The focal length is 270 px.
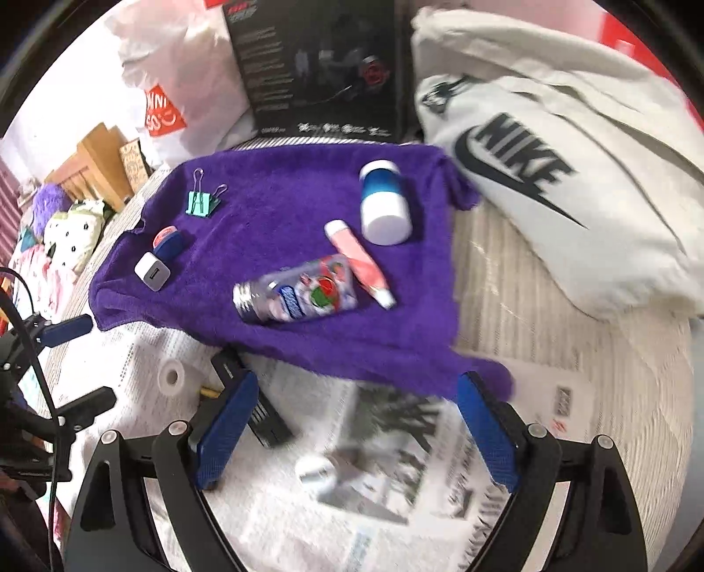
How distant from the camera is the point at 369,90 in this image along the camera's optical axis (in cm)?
24.3

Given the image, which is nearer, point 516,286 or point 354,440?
point 354,440

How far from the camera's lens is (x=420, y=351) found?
0.14 metres

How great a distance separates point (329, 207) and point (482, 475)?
0.25 m

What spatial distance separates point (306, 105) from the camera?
0.28 metres

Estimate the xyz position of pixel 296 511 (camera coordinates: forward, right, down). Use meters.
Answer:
(0.131, -0.040, 0.137)

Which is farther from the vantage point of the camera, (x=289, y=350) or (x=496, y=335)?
(x=496, y=335)

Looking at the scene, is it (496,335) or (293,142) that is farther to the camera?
(293,142)

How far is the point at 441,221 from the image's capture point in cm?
18.6

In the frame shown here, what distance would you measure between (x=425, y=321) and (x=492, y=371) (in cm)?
4.9

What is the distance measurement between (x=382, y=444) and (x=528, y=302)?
0.16 meters

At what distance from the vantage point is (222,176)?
11.06 inches

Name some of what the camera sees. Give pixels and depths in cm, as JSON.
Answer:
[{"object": "pink tube", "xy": [359, 260], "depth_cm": 19.7}, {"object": "Nike bag", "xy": [550, 185], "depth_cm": 14.9}, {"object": "small red-lidded tin", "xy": [166, 238], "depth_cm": 22.3}, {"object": "candy bottle", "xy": [299, 296], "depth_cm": 16.9}, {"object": "blue-and-white bottle", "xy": [384, 203], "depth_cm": 19.3}, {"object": "black stick-shaped case", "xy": [271, 427], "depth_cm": 15.1}]

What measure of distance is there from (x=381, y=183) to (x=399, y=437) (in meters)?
0.19

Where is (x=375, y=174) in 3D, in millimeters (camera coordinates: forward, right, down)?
(212, 15, -105)

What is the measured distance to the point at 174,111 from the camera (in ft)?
0.73

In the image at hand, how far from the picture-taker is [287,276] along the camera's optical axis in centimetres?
16.6

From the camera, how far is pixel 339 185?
258 millimetres
